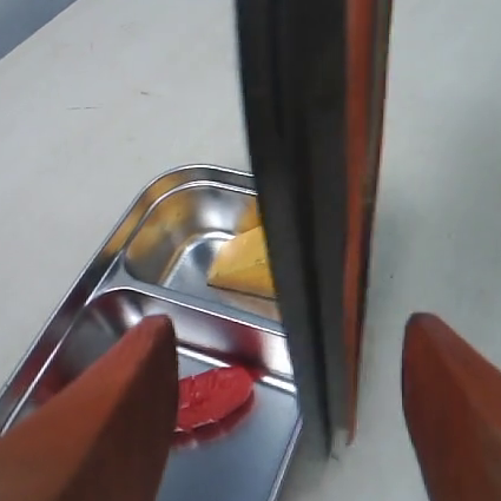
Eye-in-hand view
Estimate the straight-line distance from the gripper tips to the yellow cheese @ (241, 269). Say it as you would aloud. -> Ten inches.
